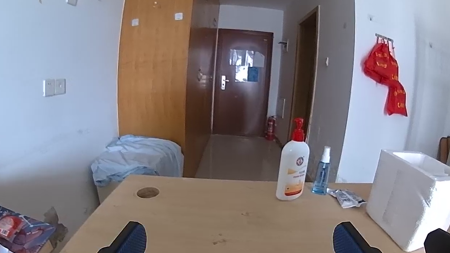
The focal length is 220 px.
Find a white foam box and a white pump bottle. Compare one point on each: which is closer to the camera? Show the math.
White foam box: pixel (414, 197), depth ≈ 31.8 cm
White pump bottle: pixel (293, 172), depth ≈ 50.0 cm
Depths: 31.8 < 50.0
Answer: white foam box
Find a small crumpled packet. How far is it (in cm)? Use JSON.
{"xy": [347, 197], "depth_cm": 52.0}
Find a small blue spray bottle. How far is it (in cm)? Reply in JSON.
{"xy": [322, 172], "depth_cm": 54.8}
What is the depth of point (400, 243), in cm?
33.8
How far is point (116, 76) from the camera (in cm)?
148.0
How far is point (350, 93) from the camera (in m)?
1.536
